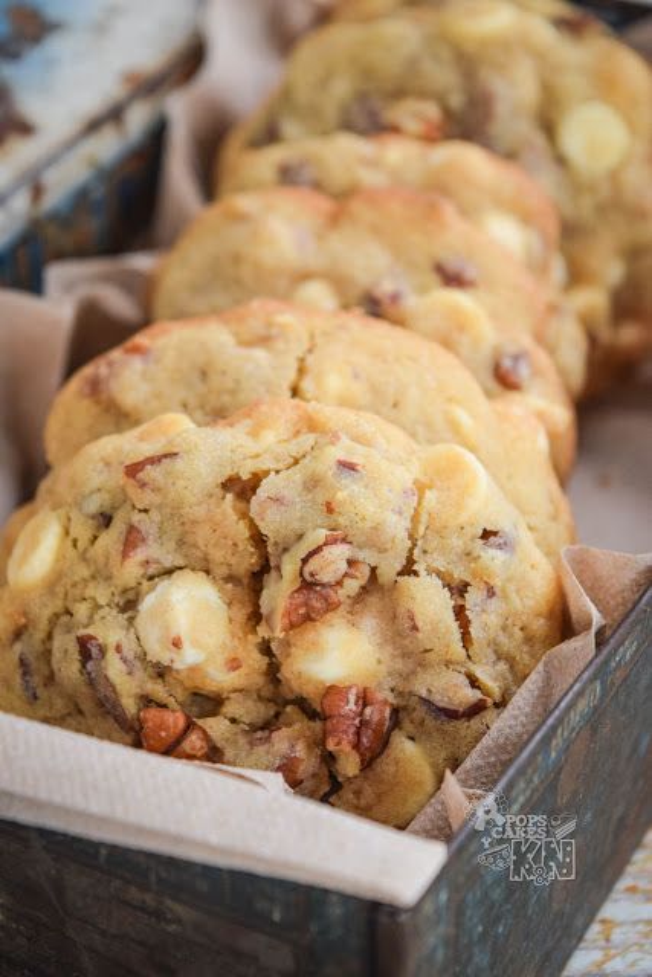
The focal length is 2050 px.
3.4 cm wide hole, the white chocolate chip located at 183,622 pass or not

yes

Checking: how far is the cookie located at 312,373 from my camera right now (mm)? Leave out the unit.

347

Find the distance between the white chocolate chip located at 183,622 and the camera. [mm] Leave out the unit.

310

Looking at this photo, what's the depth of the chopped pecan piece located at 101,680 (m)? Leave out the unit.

0.313

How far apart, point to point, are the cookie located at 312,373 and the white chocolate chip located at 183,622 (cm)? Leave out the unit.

5.8

